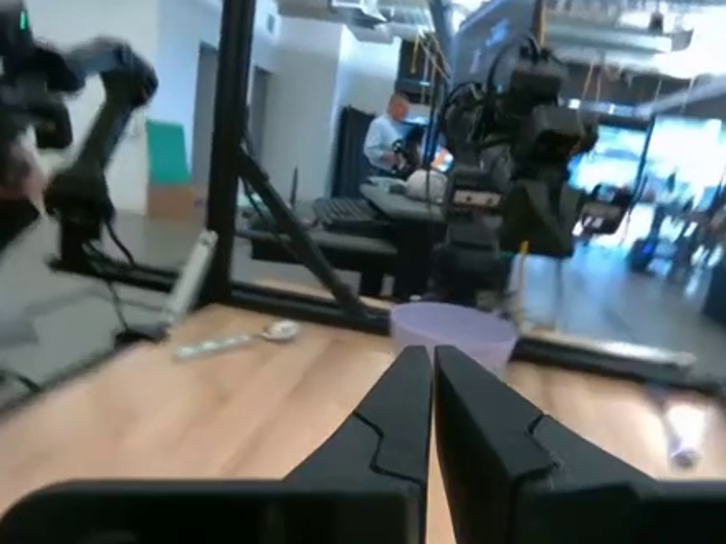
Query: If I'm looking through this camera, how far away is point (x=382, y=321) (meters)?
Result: approx. 0.782m
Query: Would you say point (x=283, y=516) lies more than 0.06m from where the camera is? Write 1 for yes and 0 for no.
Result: 0
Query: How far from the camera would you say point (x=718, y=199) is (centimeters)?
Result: approx. 459.1cm
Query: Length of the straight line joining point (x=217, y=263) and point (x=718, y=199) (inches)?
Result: approx. 201.0in
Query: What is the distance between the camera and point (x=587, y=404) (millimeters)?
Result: approx. 639mm
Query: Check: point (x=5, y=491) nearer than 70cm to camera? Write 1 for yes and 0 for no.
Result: 1
